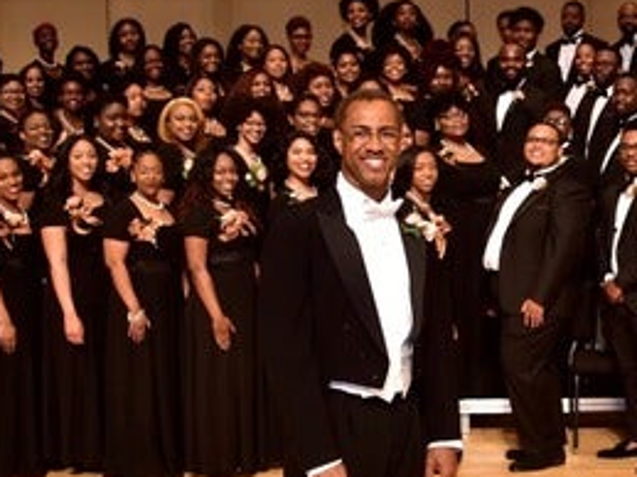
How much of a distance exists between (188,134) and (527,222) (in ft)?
5.22

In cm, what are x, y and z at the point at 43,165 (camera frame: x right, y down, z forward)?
(-127, -34, 774)

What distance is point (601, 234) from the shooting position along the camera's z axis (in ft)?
24.5

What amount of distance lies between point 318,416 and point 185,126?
388 centimetres

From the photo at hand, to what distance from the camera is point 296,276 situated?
3.82 metres

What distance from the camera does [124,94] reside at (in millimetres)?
8600

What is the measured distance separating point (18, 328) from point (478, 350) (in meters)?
2.24

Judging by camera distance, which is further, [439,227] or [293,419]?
[439,227]

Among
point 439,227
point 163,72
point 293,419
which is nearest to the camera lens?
point 293,419

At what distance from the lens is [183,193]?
288 inches

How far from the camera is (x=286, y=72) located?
28.5 ft

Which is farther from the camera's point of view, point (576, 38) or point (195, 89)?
point (576, 38)

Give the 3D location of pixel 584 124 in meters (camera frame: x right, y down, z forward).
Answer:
(1.48, -0.64, 9.05)

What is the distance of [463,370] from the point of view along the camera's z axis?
8166mm

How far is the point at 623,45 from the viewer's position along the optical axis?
10.4 metres

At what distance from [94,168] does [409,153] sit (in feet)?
4.65

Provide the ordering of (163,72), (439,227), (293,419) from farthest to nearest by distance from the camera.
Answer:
(163,72), (439,227), (293,419)

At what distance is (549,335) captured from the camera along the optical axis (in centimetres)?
727

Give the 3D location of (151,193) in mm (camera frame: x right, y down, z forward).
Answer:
(-730, -200, 7281)

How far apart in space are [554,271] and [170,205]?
1732mm

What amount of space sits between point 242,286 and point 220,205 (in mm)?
372

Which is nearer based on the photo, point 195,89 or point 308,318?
point 308,318

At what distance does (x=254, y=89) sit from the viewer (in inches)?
321
